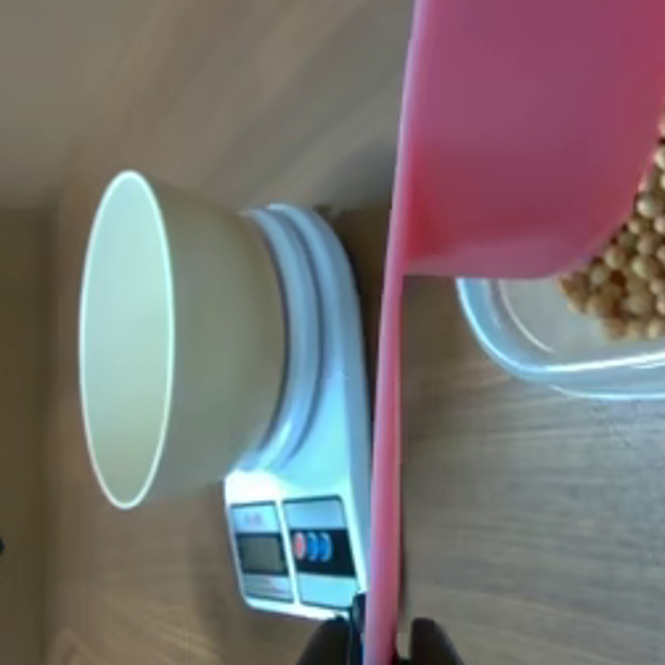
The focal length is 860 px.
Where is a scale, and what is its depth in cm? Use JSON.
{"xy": [295, 488], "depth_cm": 44.2}
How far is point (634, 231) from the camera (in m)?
0.232
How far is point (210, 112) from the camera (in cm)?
62.0
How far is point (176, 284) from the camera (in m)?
0.362
